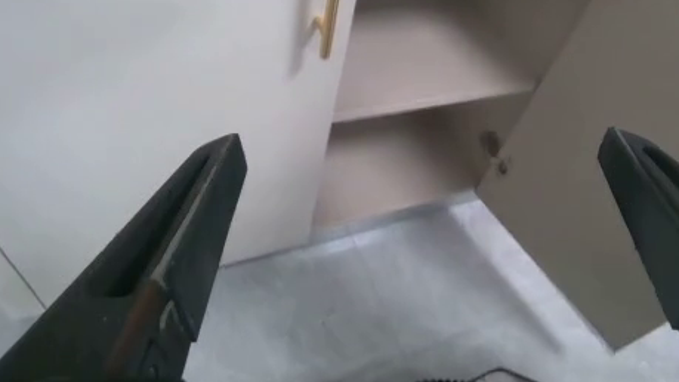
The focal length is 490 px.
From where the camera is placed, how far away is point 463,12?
84.4 cm

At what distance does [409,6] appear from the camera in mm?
827

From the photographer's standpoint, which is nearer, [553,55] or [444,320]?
[553,55]

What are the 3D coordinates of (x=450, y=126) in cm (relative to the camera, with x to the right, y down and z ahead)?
(23.1, -13.4, 98.6)

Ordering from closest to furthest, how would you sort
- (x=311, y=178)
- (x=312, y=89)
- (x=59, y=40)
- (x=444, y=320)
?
(x=59, y=40) → (x=312, y=89) → (x=311, y=178) → (x=444, y=320)

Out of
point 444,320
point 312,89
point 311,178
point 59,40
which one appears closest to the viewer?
point 59,40

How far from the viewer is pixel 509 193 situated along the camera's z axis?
34.96 inches

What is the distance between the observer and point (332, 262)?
0.951 meters

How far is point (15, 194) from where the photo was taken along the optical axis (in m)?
0.525

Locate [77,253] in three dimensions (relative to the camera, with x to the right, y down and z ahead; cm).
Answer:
(-32.3, 7.7, 64.2)

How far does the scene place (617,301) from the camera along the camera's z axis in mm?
762

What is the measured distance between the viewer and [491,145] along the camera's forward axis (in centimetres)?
89.5

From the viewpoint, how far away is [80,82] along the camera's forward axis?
445 mm

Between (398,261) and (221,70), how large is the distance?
0.600m

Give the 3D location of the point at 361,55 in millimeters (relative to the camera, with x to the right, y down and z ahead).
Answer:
(35, -205, 724)

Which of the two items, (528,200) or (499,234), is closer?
(528,200)

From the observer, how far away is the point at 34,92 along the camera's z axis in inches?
17.21

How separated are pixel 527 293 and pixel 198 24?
81.5 cm

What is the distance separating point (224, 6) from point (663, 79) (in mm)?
539

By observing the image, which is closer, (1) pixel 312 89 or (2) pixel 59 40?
(2) pixel 59 40

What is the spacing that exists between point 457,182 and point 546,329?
33.5 centimetres

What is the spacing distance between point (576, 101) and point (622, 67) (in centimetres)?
9.0

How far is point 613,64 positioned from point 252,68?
19.26 inches
